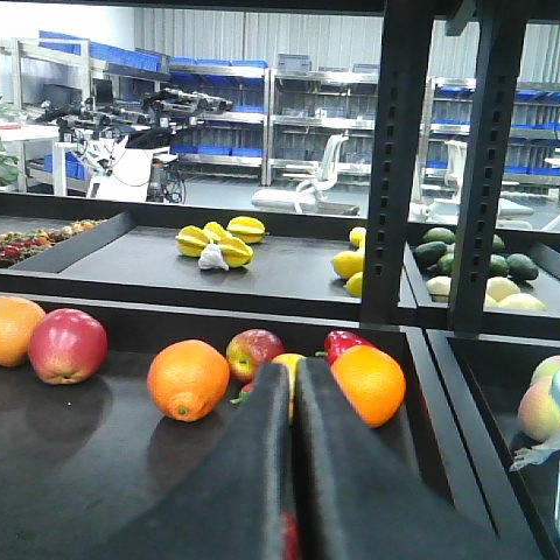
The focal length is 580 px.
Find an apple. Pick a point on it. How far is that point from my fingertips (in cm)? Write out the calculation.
Where the fingertips would meet: pixel (293, 400), depth ≈ 12.0 cm
Apple: pixel (68, 347), depth ≈ 72.3 cm
Ahead = object depth - fingertip depth = 72.3 - 12.0 = 60.3 cm
Right of the fingertips ≈ -27.9 cm
Down from the fingertips ≈ 8.3 cm
Total distance = √(ahead² + right² + down²) = √(60.3² + (-27.9)² + 8.3²) = 67.0 cm
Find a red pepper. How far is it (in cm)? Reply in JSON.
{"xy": [337, 341], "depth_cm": 78.0}
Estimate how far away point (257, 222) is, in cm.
155.2
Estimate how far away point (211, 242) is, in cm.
136.5
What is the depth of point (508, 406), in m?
0.760
